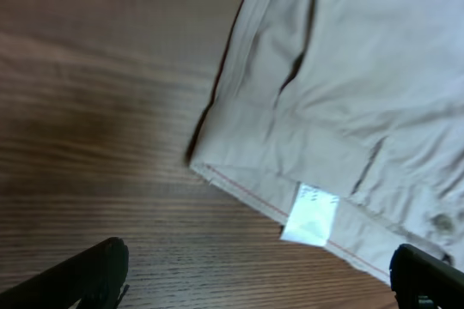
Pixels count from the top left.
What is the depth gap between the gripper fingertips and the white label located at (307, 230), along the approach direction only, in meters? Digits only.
0.089
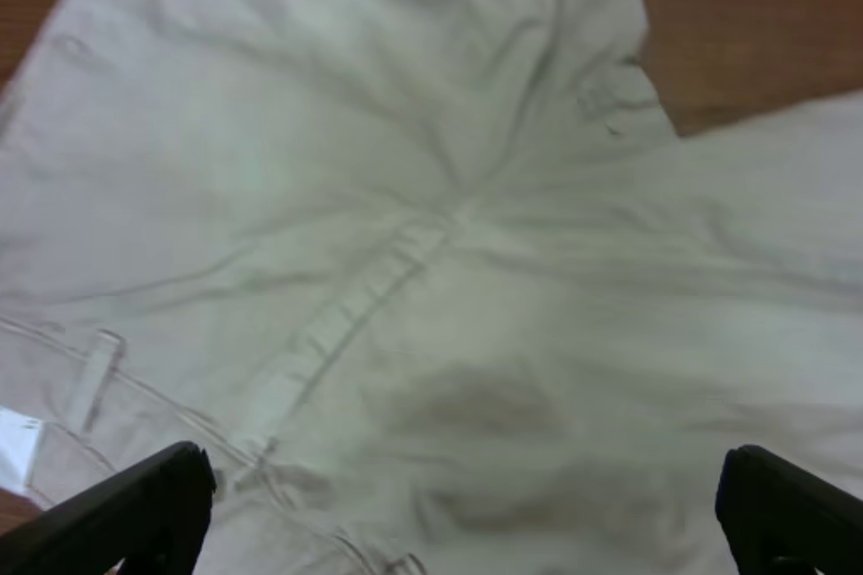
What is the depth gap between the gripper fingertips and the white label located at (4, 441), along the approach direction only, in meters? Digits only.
0.148
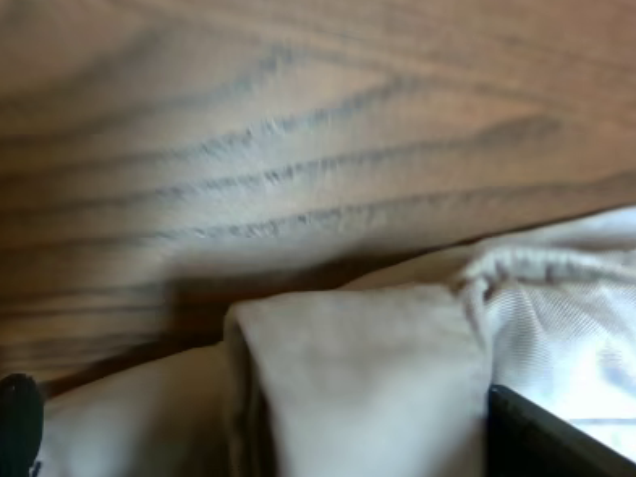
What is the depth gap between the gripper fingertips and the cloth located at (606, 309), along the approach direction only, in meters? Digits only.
0.046
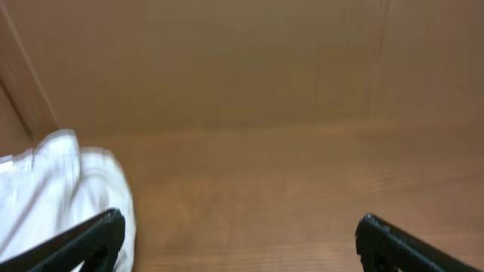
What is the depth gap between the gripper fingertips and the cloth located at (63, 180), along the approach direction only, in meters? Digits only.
0.189
